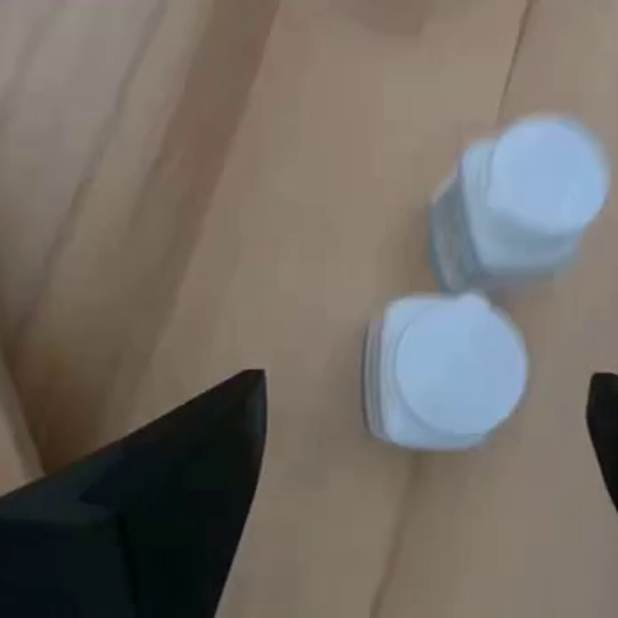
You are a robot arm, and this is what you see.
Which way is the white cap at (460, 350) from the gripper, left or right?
right
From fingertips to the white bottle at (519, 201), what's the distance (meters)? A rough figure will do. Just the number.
0.09
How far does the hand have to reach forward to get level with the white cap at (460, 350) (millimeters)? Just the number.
55
